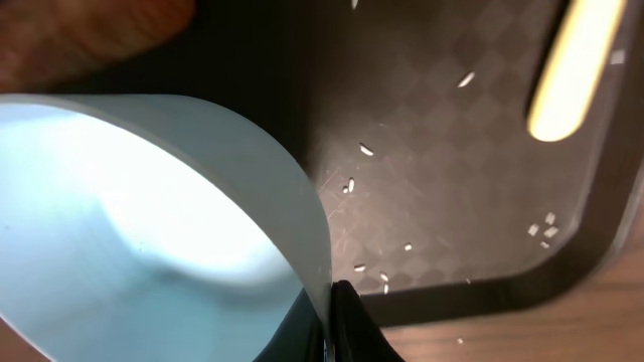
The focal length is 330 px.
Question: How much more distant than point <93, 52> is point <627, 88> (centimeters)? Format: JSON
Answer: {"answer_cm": 3.1}

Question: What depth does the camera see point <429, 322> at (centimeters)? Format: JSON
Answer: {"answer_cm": 17.5}

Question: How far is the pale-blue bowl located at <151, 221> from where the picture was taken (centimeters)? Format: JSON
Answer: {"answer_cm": 13.7}

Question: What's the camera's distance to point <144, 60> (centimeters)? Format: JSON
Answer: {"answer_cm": 11.9}

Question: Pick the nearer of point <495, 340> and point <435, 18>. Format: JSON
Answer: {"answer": "point <435, 18>"}

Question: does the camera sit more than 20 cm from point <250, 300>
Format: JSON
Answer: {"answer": false}

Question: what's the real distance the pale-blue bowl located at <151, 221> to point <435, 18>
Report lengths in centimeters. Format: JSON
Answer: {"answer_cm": 13.8}

